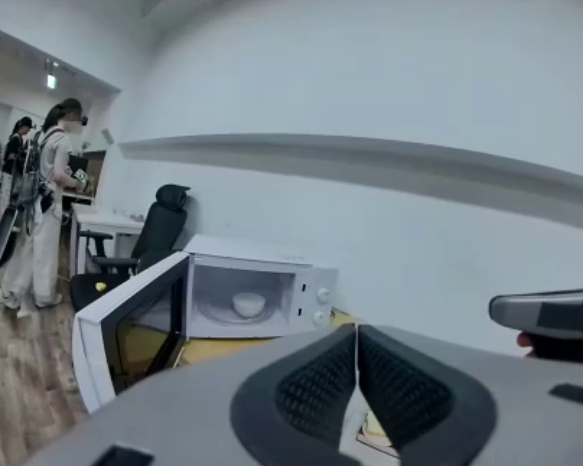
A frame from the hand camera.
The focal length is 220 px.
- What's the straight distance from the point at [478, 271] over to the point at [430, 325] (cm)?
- about 30.2 centimeters
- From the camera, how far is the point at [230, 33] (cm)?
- about 143.3 centimeters
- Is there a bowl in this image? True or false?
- true
